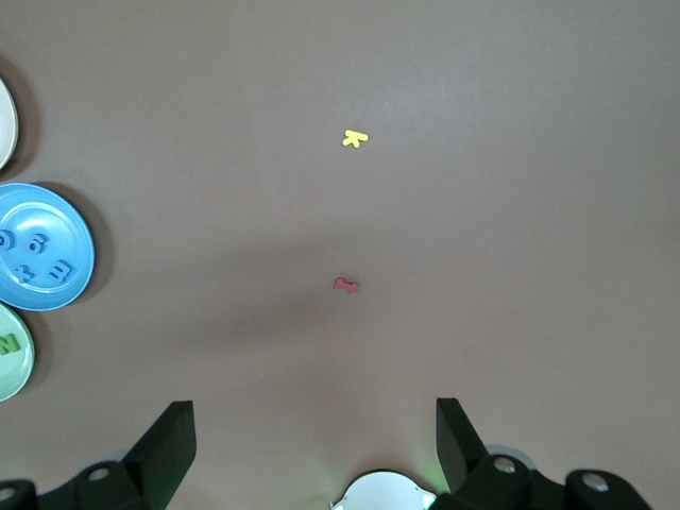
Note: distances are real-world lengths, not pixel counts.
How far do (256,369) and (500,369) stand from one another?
1.311 ft

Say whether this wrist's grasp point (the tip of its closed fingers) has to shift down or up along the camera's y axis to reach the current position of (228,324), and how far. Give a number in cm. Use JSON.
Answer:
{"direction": "down", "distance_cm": 5.0}

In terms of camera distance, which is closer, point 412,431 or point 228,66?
point 228,66

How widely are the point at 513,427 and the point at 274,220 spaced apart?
0.525m

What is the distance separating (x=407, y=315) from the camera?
650 mm

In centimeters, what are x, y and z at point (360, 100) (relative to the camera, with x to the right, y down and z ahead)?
(2.6, -22.2, 58.2)

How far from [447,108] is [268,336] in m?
0.440

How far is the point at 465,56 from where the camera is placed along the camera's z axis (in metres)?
0.566

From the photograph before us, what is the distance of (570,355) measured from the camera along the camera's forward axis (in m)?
0.658

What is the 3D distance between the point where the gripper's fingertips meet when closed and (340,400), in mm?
552

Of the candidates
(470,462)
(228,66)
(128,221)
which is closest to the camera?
(470,462)

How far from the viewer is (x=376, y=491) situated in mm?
675

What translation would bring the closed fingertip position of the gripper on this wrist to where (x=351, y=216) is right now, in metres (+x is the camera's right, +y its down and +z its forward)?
(0.024, -0.120, 0.454)

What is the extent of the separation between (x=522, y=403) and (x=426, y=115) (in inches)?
19.25

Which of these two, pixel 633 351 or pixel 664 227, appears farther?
pixel 633 351

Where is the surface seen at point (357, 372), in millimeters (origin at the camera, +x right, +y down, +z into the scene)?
(25, 190, 674)

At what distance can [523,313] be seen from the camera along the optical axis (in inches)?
25.39

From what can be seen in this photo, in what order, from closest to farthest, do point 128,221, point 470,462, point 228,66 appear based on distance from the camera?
point 470,462
point 228,66
point 128,221

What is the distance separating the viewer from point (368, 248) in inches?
24.74

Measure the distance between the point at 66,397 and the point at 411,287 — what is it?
2.020 feet

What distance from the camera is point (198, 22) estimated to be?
56.5 cm

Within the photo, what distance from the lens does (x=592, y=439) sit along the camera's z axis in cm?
69.0

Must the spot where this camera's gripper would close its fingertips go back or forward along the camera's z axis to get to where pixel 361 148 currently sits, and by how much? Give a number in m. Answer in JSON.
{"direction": "forward", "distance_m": 0.433}

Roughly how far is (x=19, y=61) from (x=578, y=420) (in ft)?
3.361

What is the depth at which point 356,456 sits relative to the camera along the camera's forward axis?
0.708 metres

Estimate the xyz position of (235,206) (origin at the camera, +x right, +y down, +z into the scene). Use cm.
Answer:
(-16.1, -7.5, 62.0)

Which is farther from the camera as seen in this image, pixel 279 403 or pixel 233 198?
pixel 279 403
